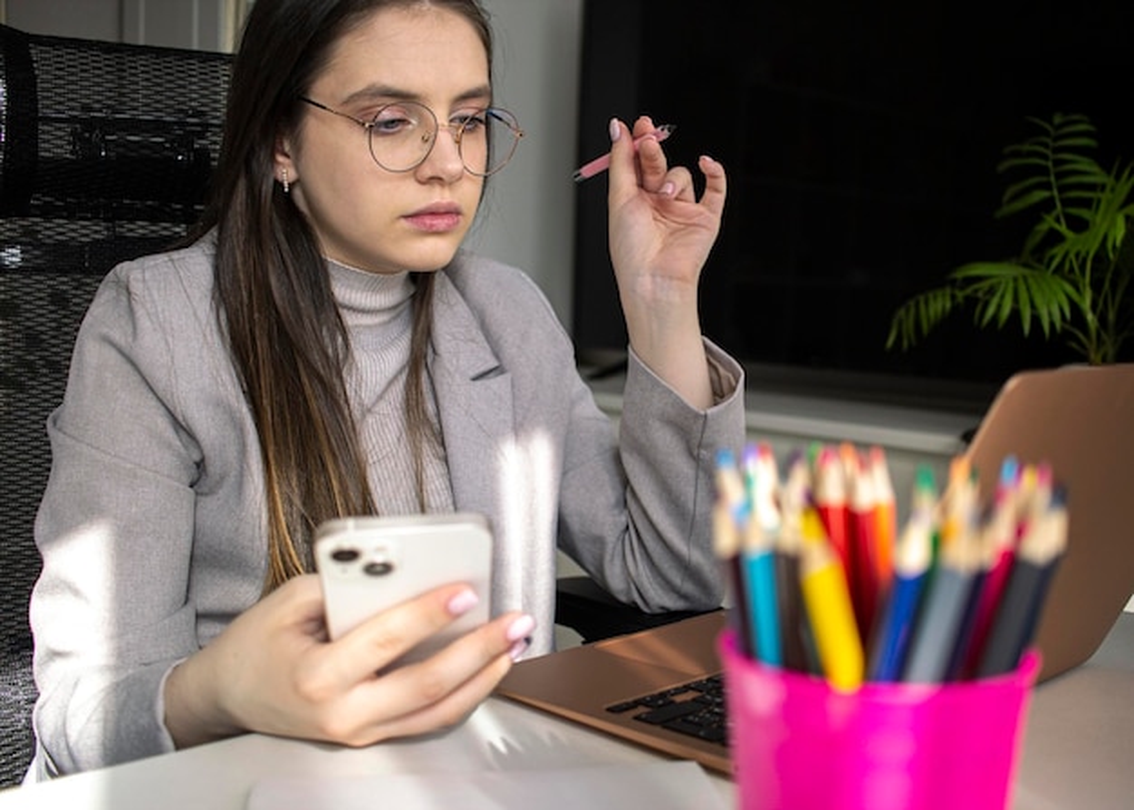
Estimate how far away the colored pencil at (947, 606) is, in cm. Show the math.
Edges: (971, 528), (920, 684)
Real size across the line of sight ≈ 4.7 cm
Size in the image = sqrt((971 - 920)^2 + (684 - 528)^2) = 164 px
Focal length ≈ 1330 px
Distance from the camera = focal length * real size / size in the image = 1330 * 4.7 / 164 = 38.1 cm
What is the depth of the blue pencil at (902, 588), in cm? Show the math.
Edges: (924, 512), (881, 683)
Real size across the line of sight ≈ 5.1 cm
Size in the image = sqrt((924 - 881)^2 + (683 - 512)^2) = 176 px
Distance from the camera = focal length * real size / size in the image = 1330 * 5.1 / 176 = 38.5 cm
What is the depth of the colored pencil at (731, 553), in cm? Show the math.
Edges: (731, 450), (741, 650)
Real size across the line of sight ≈ 6.1 cm
Size in the image = sqrt((741 - 731)^2 + (650 - 450)^2) = 200 px
Distance from the camera = focal length * real size / size in the image = 1330 * 6.1 / 200 = 40.6 cm
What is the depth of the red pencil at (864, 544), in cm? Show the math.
Edges: (858, 450), (868, 643)
Real size across the line of sight ≈ 6.1 cm
Size in the image = sqrt((868 - 858)^2 + (643 - 450)^2) = 193 px
Distance from the camera = focal length * real size / size in the image = 1330 * 6.1 / 193 = 42.0 cm
